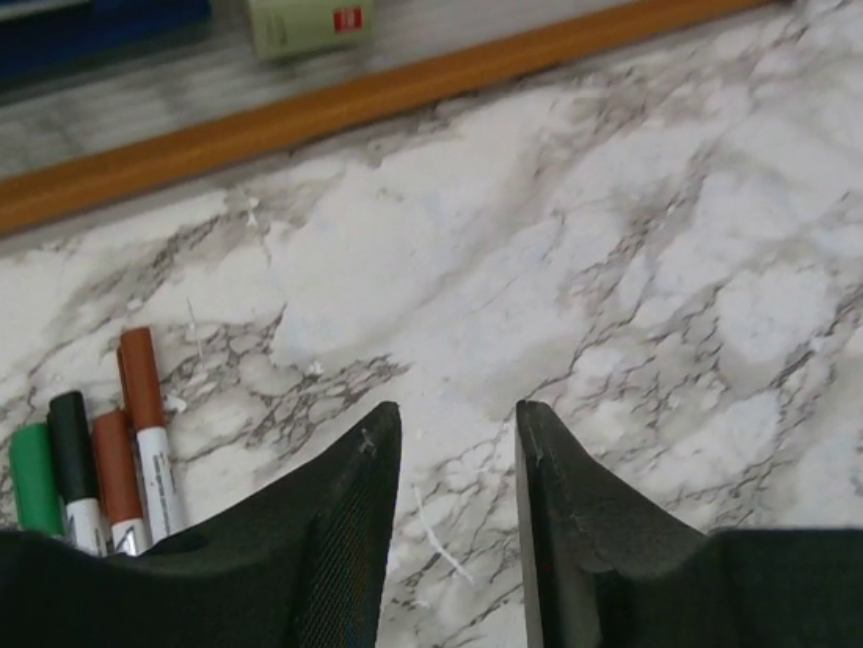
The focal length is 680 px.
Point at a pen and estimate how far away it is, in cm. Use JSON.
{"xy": [135, 355], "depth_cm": 26.0}
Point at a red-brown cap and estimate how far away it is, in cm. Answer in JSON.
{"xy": [112, 449], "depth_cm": 24.7}
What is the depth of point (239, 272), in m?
0.289
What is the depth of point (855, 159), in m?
0.357
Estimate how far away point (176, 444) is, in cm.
26.1
